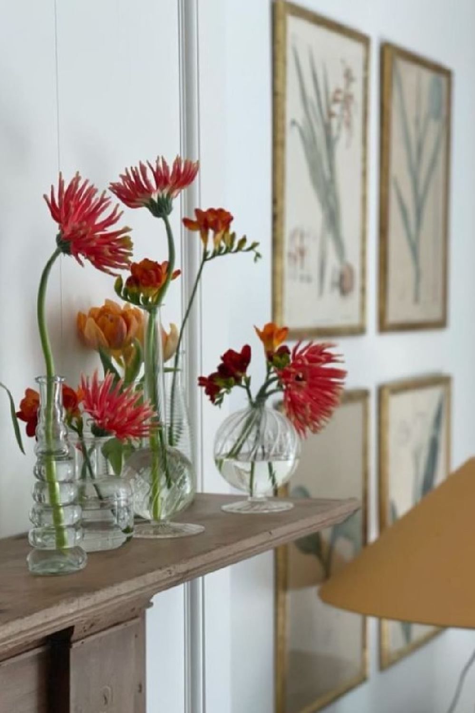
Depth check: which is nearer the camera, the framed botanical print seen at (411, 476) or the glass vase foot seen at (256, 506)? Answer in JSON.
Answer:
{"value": "glass vase foot"}
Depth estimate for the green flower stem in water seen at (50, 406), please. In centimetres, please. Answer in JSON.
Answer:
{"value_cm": 173.8}
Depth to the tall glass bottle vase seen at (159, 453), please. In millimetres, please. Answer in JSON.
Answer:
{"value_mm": 1901}
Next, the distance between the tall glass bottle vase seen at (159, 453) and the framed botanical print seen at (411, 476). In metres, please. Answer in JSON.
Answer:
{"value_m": 1.127}
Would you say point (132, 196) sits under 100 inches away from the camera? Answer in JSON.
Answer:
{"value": true}
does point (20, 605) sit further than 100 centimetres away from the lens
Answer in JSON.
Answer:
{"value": true}
